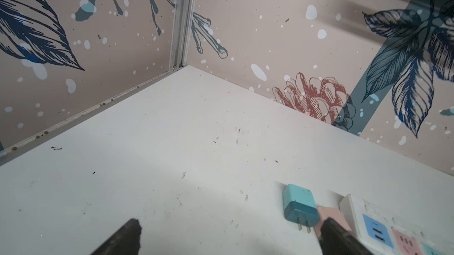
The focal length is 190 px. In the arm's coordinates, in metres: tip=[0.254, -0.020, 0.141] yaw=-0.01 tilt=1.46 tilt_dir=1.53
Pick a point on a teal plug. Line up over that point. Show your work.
Teal plug: pixel (301, 212)
Going straight down, the gripper lands: below the picture
Offset right in the picture: about 0.138 m
Offset up in the picture: about 0.095 m
Picture right, in the arm's axes = (cos(yaw), sin(yaw)) = (cos(-0.01), sin(-0.01)) = (1.000, -0.010)
Picture up, in the arm's axes = (-sin(yaw), cos(yaw)) = (0.010, 1.000)
Move = offset right * picture right + offset up * picture up = 0.138 * (1.000, -0.010) + 0.095 * (0.010, 1.000) = (0.139, 0.094) m
Goal = tip + move = (0.254, -0.020) + (0.139, 0.094) = (0.393, 0.074) m
Distance to move = sqrt(0.139^2 + 0.094^2) = 0.168 m
Already lined up (within 0.02 m)? 0.168 >= 0.02, so no
